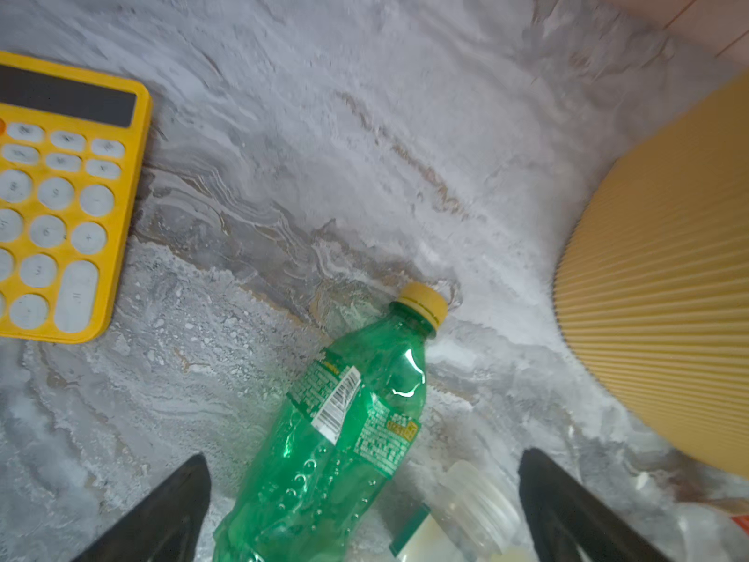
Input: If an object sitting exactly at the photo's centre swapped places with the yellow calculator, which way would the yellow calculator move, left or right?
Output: right
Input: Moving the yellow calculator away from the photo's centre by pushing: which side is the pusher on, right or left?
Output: right
